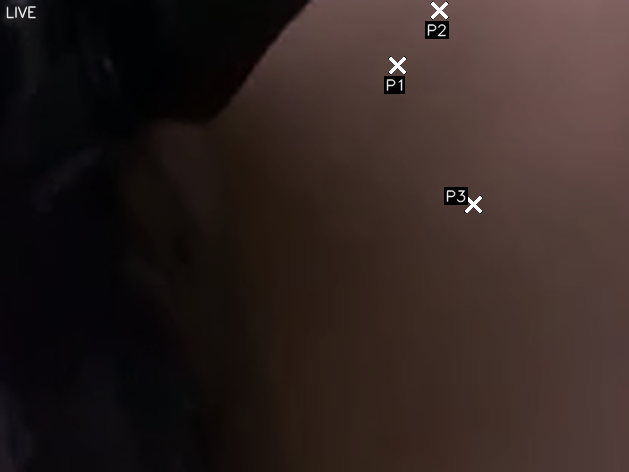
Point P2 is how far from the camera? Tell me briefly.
12.0 cm or so.
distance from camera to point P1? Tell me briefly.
I'd say 11.9 cm.
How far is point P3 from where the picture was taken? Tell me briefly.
I'd say 11.4 cm.
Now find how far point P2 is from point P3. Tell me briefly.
They're about 2.4 cm apart.
